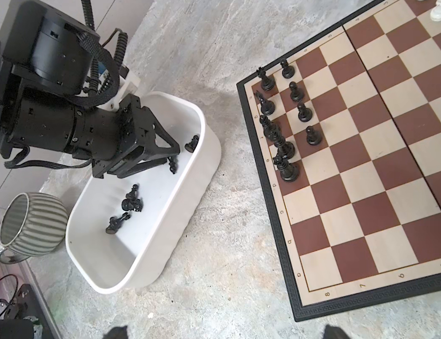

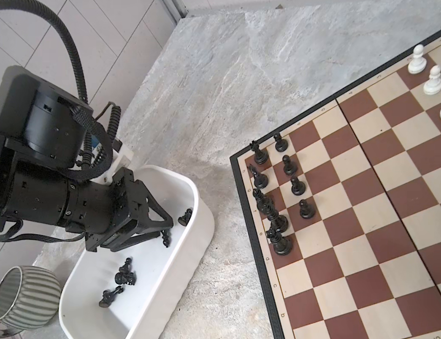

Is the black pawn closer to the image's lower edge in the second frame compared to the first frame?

yes

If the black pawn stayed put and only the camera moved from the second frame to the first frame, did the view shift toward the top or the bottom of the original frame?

the bottom

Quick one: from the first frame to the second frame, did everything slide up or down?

down

